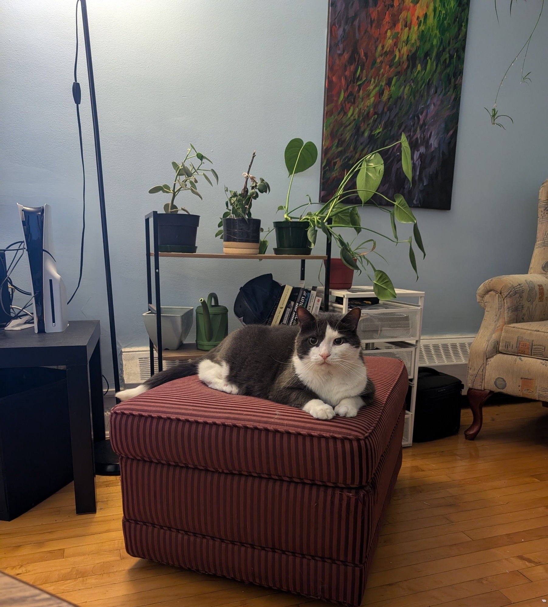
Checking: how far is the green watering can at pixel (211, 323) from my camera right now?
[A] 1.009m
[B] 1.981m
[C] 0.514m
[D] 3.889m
B
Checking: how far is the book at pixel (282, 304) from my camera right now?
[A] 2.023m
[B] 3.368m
A
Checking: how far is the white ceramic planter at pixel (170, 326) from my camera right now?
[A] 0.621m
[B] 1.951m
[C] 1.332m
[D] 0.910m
B
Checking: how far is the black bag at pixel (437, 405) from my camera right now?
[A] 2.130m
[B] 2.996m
A
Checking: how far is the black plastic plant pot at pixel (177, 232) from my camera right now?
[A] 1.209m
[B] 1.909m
B
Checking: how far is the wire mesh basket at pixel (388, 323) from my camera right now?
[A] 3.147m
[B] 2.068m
B
